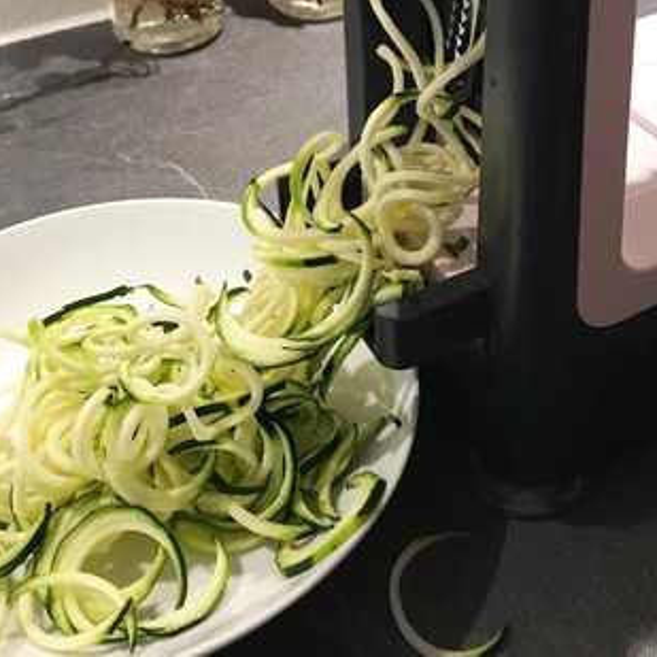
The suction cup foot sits 72.8 cm from the camera.
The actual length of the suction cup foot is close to 4.5 cm.
